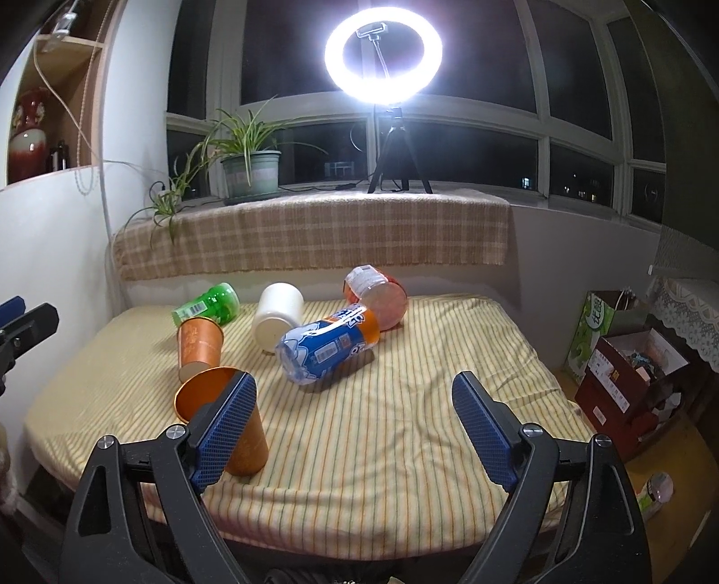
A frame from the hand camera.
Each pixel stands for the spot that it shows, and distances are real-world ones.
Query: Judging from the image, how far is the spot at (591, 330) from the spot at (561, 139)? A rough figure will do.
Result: 115 cm
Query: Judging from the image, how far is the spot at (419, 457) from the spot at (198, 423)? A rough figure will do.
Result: 21 cm
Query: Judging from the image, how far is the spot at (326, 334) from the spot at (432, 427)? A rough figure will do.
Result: 16 cm
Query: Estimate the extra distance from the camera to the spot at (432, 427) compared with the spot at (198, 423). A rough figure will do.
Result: 17 cm
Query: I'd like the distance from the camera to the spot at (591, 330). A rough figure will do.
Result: 51 cm
